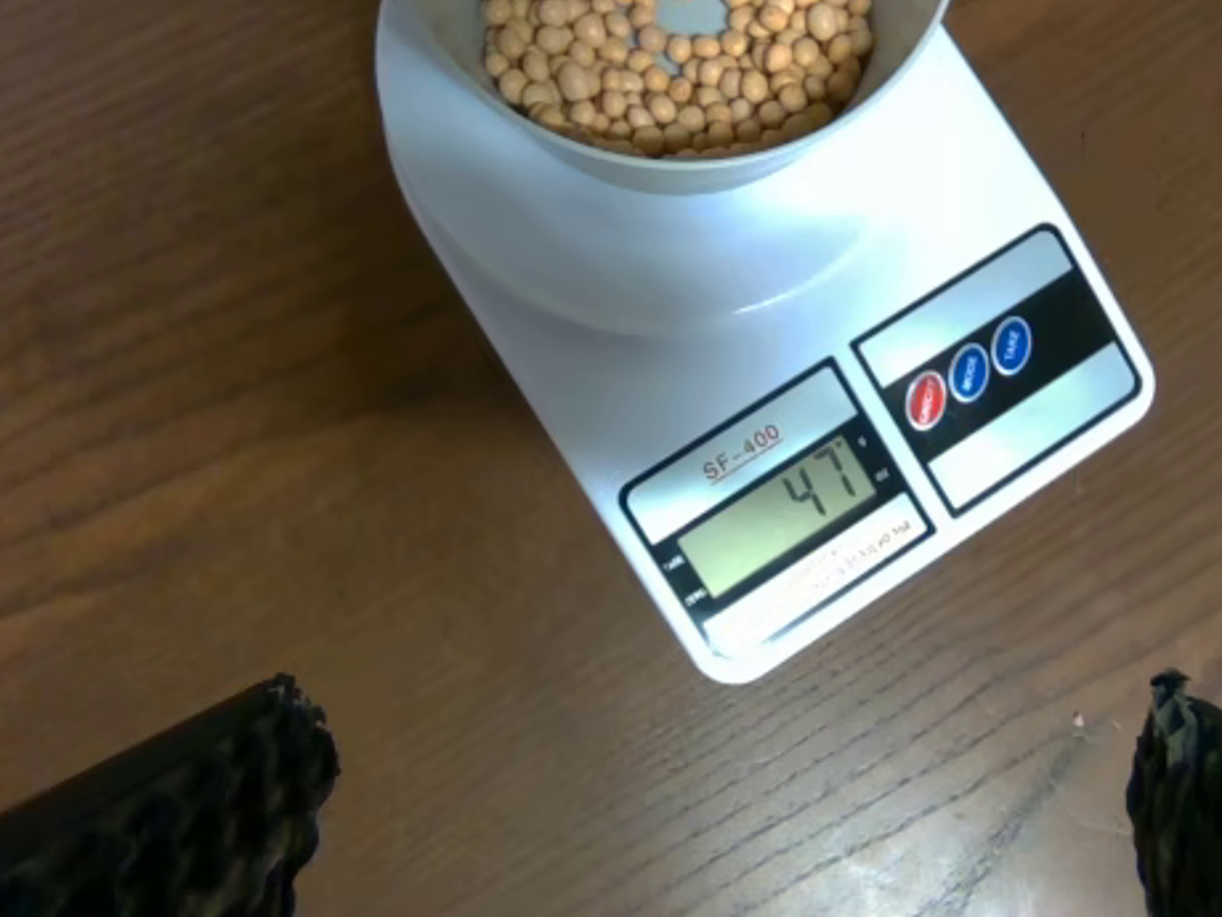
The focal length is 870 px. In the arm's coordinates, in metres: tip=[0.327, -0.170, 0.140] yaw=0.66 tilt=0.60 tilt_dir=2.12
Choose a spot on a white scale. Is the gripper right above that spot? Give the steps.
White scale: pixel (822, 349)
Where the gripper would land: (692, 640)
Gap right in the picture ≈ 0.032 m
Gap up in the picture ≈ 0.075 m
Picture right, in the arm's axes = (cos(yaw), sin(yaw)) = (cos(0.66), sin(0.66)) = (0.790, 0.613)
Picture up, in the arm's axes = (-sin(yaw), cos(yaw)) = (-0.613, 0.790)
Move = gap right × picture right + gap up × picture up = 0.032 × (0.790, 0.613) + 0.075 × (-0.613, 0.790) = (-0.021, 0.079) m
Goal = tip + move = (0.327, -0.170) + (-0.021, 0.079) = (0.306, -0.091) m
Length of the move = √((-0.021)² + 0.079²) = 0.082 m
Lined up (within 0.02 m)? 0.082 ≥ 0.02, so no
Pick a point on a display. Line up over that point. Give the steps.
Display: pixel (822, 487)
Where the gripper would land: (692, 640)
Gap right in the picture ≈ 0.032 m
Gap up in the picture ≈ 0.040 m
Picture right, in the arm's axes = (cos(yaw), sin(yaw)) = (cos(0.66), sin(0.66)) = (0.790, 0.613)
Picture up, in the arm's axes = (-sin(yaw), cos(yaw)) = (-0.613, 0.790)
Move = gap right × picture right + gap up × picture up = 0.032 × (0.790, 0.613) + 0.040 × (-0.613, 0.790) = (0.001, 0.051) m
Goal = tip + move = (0.327, -0.170) + (0.001, 0.051) = (0.328, -0.119) m
Length of the move = √(0.001² + 0.051²) = 0.051 m
Already lined up (within 0.02 m)? 0.051 ≥ 0.02, so no
